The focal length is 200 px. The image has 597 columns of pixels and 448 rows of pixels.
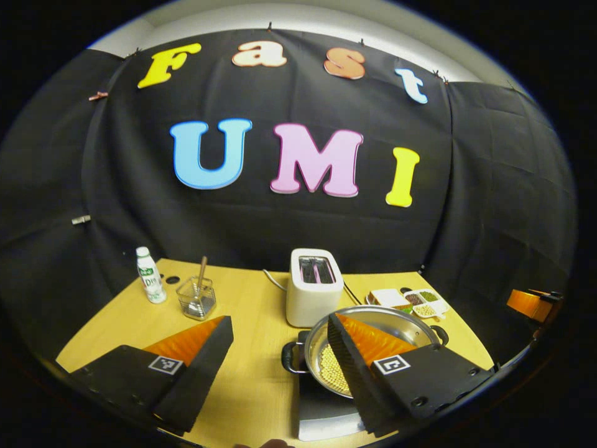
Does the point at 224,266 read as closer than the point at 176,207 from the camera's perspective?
No

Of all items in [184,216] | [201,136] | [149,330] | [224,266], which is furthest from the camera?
[224,266]

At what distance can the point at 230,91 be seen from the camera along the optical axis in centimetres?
59.9

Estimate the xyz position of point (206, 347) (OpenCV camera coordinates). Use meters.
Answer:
(-0.052, 0.082, 0.088)

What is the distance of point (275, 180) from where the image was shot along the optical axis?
75.5 cm

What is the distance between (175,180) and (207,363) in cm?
79.6

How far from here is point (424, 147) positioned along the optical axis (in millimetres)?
744

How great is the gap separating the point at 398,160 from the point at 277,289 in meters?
0.77

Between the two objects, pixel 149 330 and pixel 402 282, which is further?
pixel 402 282

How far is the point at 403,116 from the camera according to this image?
688 millimetres

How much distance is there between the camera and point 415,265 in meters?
0.97

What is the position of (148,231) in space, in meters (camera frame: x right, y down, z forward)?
(-0.649, 0.035, 0.702)

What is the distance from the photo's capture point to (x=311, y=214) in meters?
0.82

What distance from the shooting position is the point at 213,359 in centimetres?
9.0

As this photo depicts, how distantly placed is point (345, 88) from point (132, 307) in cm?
118.4

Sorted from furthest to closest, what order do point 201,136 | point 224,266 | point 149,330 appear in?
point 224,266
point 201,136
point 149,330

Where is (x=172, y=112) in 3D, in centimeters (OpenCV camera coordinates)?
(-49.9, -52.2, 57.7)

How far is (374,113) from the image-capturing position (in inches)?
26.81

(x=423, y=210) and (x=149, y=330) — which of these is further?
(x=423, y=210)

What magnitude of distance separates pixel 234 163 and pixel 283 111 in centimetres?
30.3

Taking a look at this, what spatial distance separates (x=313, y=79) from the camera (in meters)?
0.61

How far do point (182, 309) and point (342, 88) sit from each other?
3.465ft

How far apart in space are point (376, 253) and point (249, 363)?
771mm
